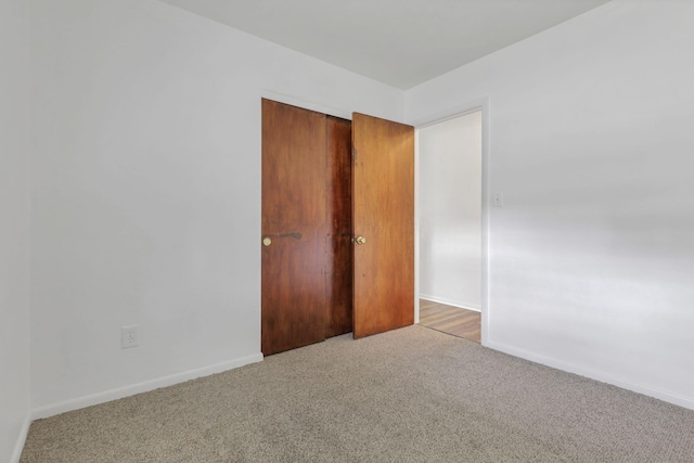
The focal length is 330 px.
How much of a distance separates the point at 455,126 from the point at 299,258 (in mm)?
2822

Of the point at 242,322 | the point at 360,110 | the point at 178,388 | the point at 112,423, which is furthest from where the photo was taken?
the point at 360,110

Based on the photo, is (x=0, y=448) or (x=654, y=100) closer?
(x=0, y=448)

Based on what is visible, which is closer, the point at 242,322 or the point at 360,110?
the point at 242,322

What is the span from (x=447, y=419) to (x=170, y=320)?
178cm

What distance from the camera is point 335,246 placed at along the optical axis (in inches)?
123

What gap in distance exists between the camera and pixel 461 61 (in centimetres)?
292

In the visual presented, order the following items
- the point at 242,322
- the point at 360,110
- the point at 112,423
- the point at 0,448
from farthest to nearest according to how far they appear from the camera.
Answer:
the point at 360,110
the point at 242,322
the point at 112,423
the point at 0,448

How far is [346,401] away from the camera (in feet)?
6.35

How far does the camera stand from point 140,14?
6.77 feet

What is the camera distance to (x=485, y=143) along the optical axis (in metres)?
2.85

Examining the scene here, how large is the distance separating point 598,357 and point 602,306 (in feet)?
1.13

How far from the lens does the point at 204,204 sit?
2.31 meters

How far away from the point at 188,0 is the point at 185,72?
419mm

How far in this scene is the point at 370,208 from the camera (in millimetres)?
3129

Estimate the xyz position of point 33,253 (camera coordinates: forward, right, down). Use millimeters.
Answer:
(1755, -1645, 114)

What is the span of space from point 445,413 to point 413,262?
185 centimetres

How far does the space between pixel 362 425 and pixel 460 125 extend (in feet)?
12.3

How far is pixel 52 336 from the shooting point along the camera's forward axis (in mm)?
1811

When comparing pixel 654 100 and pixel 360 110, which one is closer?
pixel 654 100

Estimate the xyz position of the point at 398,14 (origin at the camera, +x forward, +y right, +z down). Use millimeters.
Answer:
(2258, 347, -1462)

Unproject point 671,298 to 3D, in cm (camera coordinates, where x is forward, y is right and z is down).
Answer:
(196, 190, 39)

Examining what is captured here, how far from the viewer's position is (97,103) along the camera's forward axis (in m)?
1.93
